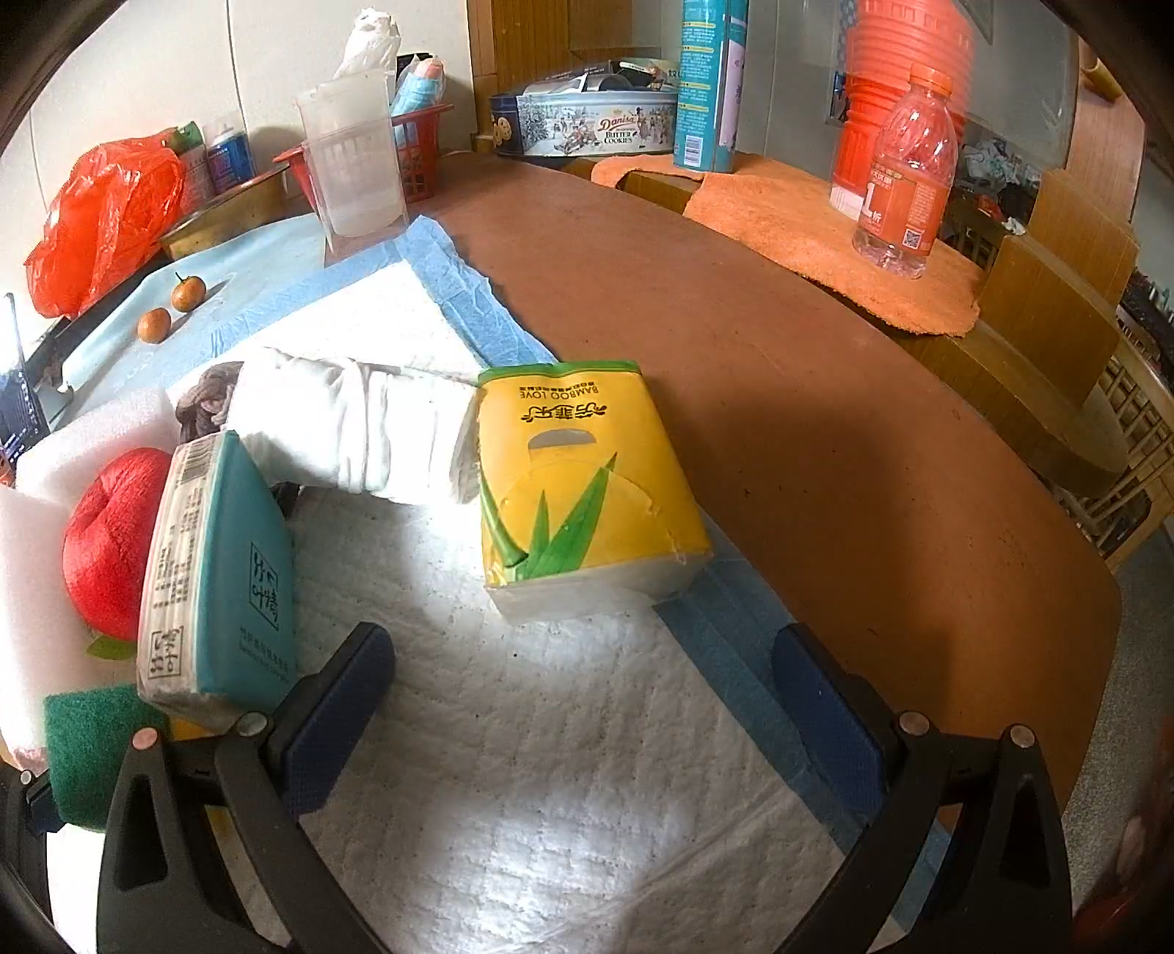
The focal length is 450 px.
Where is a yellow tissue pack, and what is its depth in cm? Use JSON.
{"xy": [580, 485], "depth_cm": 10.7}
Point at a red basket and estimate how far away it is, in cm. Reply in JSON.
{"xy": [419, 155], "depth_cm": 31.4}
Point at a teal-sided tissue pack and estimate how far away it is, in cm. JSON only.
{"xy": [221, 573], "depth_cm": 7.6}
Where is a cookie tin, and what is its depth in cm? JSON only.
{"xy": [588, 125], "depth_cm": 38.5}
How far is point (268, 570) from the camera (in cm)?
10.2
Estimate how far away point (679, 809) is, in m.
0.088
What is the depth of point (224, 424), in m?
0.123
